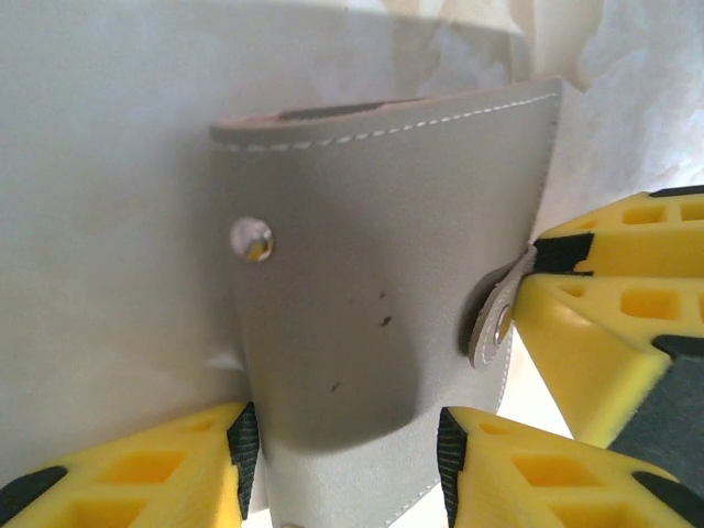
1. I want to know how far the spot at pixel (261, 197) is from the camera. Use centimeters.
6.1
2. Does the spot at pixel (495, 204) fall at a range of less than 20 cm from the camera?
Yep
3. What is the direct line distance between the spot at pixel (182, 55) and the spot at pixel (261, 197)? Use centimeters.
2.4
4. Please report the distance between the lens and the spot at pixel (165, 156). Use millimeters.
67
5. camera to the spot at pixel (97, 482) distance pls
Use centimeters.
6.1
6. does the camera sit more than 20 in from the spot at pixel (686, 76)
Nope
